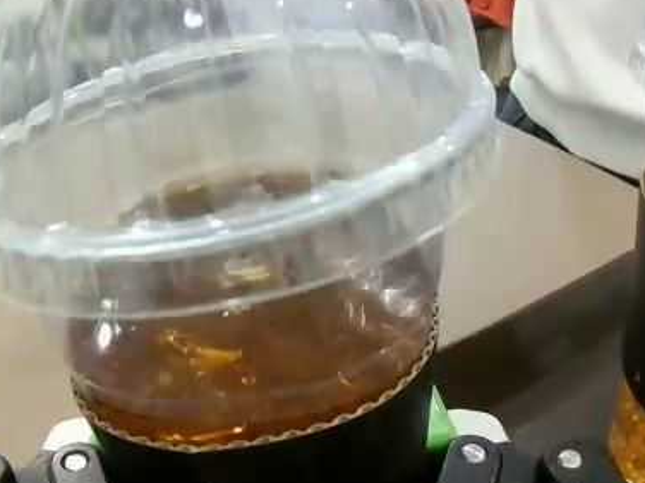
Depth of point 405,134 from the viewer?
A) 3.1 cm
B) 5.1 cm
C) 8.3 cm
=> C) 8.3 cm
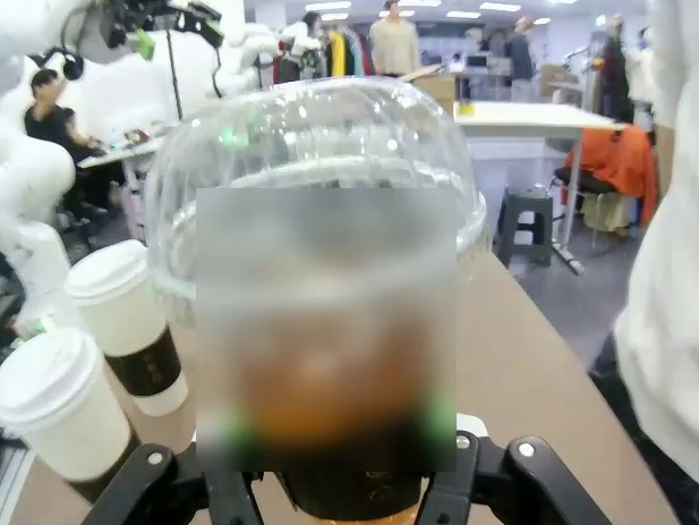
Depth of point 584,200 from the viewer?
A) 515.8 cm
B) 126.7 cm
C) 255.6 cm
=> C) 255.6 cm
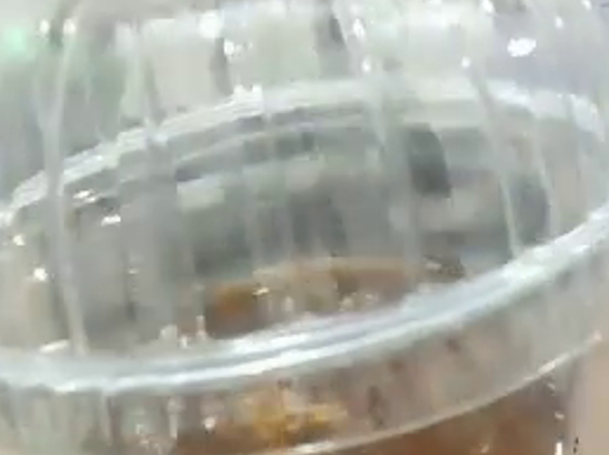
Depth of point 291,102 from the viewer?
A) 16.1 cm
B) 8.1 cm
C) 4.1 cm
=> B) 8.1 cm
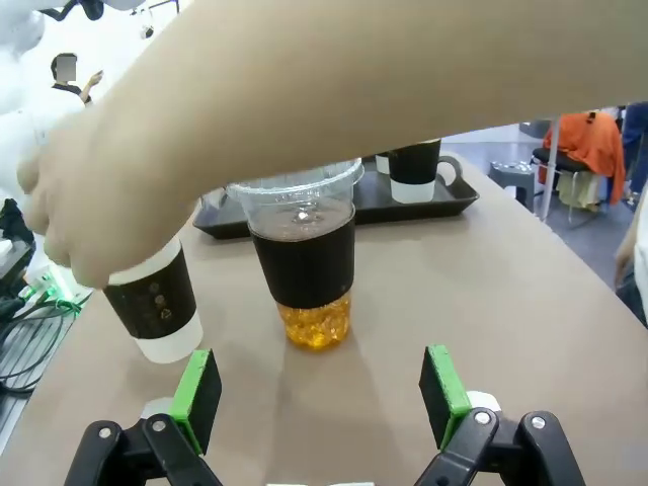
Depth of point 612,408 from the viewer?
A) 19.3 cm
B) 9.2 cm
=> A) 19.3 cm
